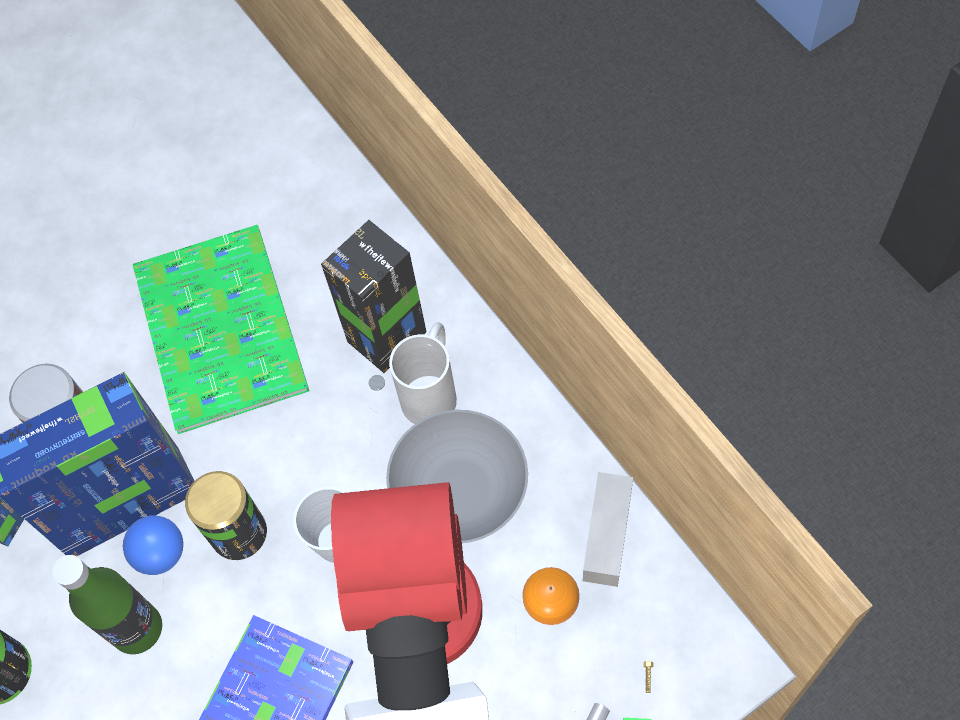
The image puts the spot at pixel (195,318) at a depth of 168 cm.
The z-distance from the camera to the spot at pixel (151,499) is 155 cm.
In camera coordinates, the spot at pixel (275,607) has a depth of 153 cm.
In this image, the depth of the bowl at pixel (467,464) is roughly 159 cm.
From the viewpoint of this photo, the spot at pixel (573,530) is 155 cm away.
Taking depth into account, the bowl at pixel (467,464) and the spot at pixel (123,597) are 42 cm apart.
The depth at the box at pixel (91,467) is 142 cm.
Relative to the camera, the ball at pixel (153,545) sits at a depth of 151 cm.
